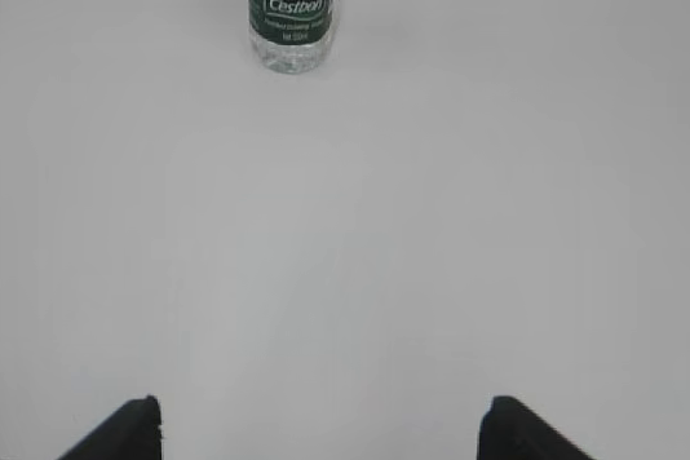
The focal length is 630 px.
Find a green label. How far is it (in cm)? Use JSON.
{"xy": [286, 22], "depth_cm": 42.8}
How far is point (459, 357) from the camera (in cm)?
36.1
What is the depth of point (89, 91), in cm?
44.8
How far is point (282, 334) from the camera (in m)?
0.362
